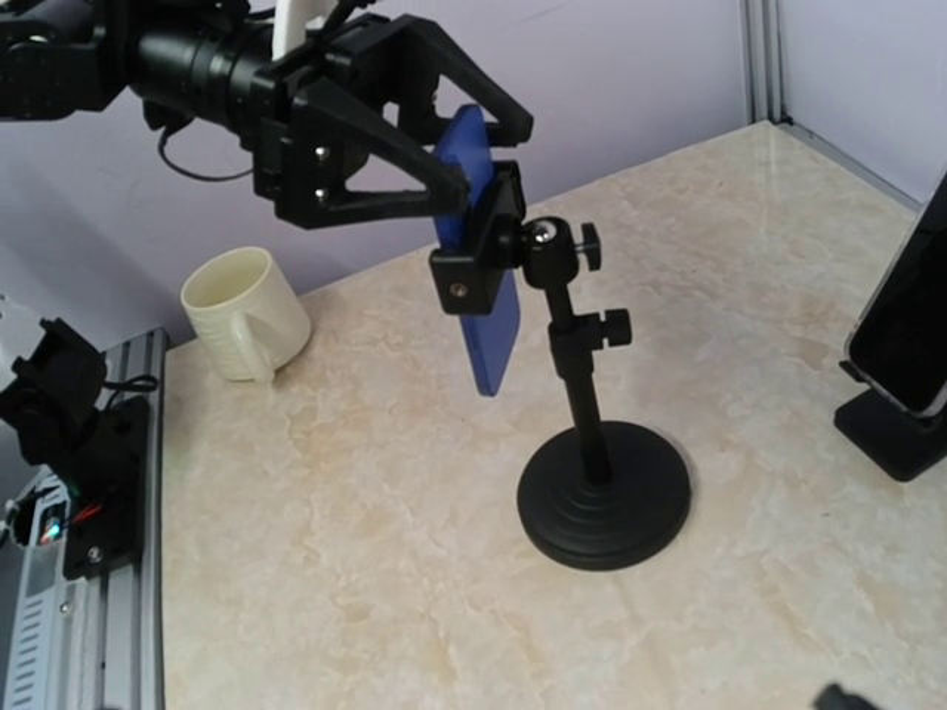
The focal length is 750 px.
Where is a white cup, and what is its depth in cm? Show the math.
Position in the image: (252, 324)
Edge pixels: (201, 343), (292, 290)
Size in the image = √((292 − 201)² + (343 − 290)²) = 105 px
Real size ≈ 9.4 cm
Depth = focal length × real size ÷ size in the image = 750 × 9.4 ÷ 105 = 67.1 cm
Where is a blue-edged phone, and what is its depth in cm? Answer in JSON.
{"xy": [491, 333], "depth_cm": 38.6}
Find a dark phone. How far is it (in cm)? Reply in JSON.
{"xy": [898, 339], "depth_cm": 41.6}
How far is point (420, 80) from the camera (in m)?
0.368
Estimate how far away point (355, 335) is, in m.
0.690
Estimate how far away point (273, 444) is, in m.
0.608
